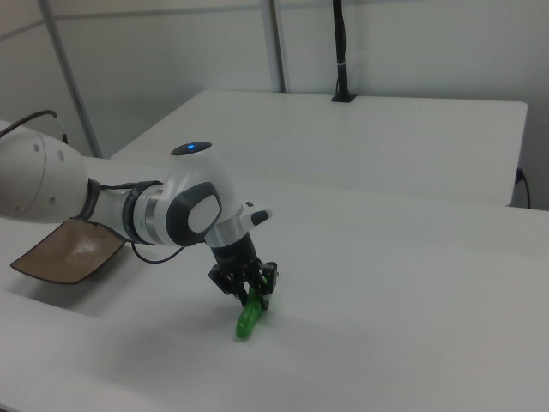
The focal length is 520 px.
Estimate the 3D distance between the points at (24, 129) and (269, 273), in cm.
49.1
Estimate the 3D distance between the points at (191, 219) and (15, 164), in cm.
28.0
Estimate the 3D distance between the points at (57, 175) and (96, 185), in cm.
19.4
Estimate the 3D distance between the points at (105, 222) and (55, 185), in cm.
23.0
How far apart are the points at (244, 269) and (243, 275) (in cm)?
1.1
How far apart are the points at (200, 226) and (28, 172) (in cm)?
28.5
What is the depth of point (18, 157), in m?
0.562
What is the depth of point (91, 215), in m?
0.780
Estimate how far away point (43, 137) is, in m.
0.605
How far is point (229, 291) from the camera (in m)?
1.002
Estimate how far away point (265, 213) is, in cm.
91.9
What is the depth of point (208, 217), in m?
0.810
